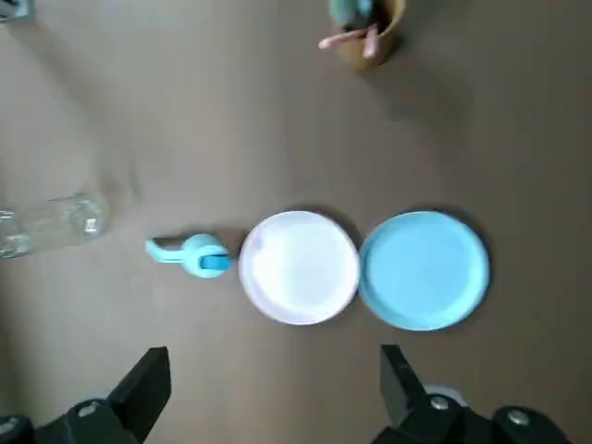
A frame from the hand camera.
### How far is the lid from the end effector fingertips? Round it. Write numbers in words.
Forty-one centimetres

